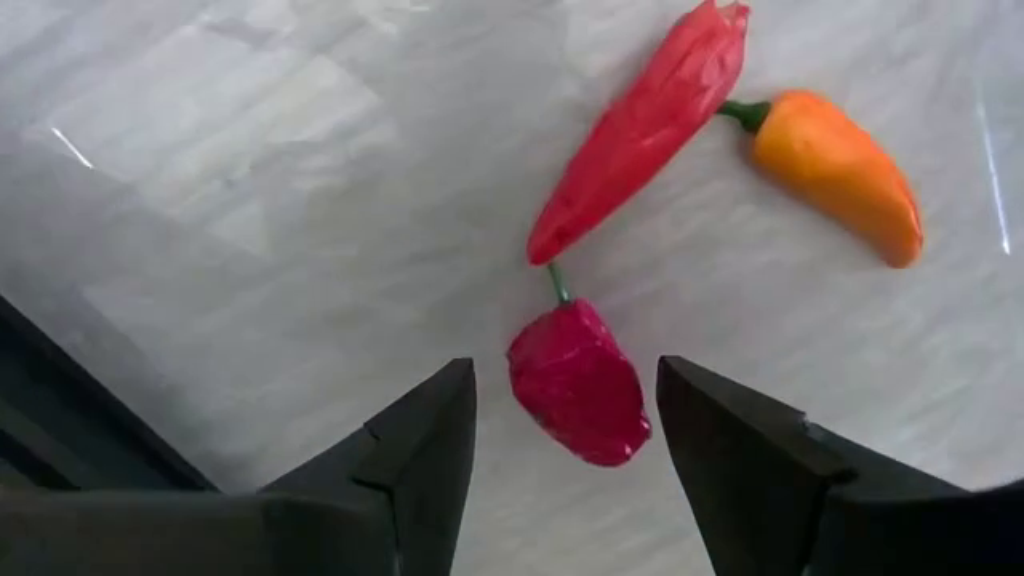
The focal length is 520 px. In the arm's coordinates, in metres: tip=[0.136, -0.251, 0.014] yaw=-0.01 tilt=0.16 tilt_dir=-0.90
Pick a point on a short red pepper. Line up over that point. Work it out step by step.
Short red pepper: at (576, 381)
Where the gripper would land: (564, 384)
Offset right in the image ≈ 0.001 m
Offset up in the image ≈ 0.006 m
Image right, in the arm's axes = (cos(yaw), sin(yaw)) = (cos(-0.01), sin(-0.01)) = (1.000, -0.010)
Image up, in the arm's axes = (-sin(yaw), cos(yaw)) = (0.010, 1.000)
Move = offset right × image right + offset up × image up = 0.001 × (1.000, -0.010) + 0.006 × (0.010, 1.000) = (0.001, 0.006) m
Goal = tip + move = (0.136, -0.251) + (0.001, 0.006) = (0.137, -0.245) m
Length of the move = √(0.001² + 0.006²) = 0.006 m
Lined up before moving (within 0.02 m)? 0.006 < 0.02, so yes
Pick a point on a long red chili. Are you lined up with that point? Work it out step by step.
Long red chili: at (640, 128)
Where the gripper would land: (564, 384)
Offset right in the image ≈ 0.011 m
Offset up in the image ≈ 0.052 m
Image right, in the arm's axes = (cos(yaw), sin(yaw)) = (cos(-0.01), sin(-0.01)) = (1.000, -0.010)
Image up, in the arm's axes = (-sin(yaw), cos(yaw)) = (0.010, 1.000)
Move = offset right × image right + offset up × image up = 0.011 × (1.000, -0.010) + 0.052 × (0.010, 1.000) = (0.012, 0.052) m
Goal = tip + move = (0.136, -0.251) + (0.012, 0.052) = (0.148, -0.199) m
Length of the move = √(0.012² + 0.052²) = 0.053 m
Lined up (within 0.02 m)? 0.053 ≥ 0.02, so no
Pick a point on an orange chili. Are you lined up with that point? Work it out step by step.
Orange chili: at (836, 154)
Where the gripper would land: (564, 384)
Offset right in the image ≈ 0.049 m
Offset up in the image ≈ 0.046 m
Image right, in the arm's axes = (cos(yaw), sin(yaw)) = (cos(-0.01), sin(-0.01)) = (1.000, -0.010)
Image up, in the arm's axes = (-sin(yaw), cos(yaw)) = (0.010, 1.000)
Move = offset right × image right + offset up × image up = 0.049 × (1.000, -0.010) + 0.046 × (0.010, 1.000) = (0.049, 0.046) m
Goal = tip + move = (0.136, -0.251) + (0.049, 0.046) = (0.185, -0.205) m
Length of the move = √(0.049² + 0.046²) = 0.067 m
Lined up (within 0.02 m)? 0.067 ≥ 0.02, so no
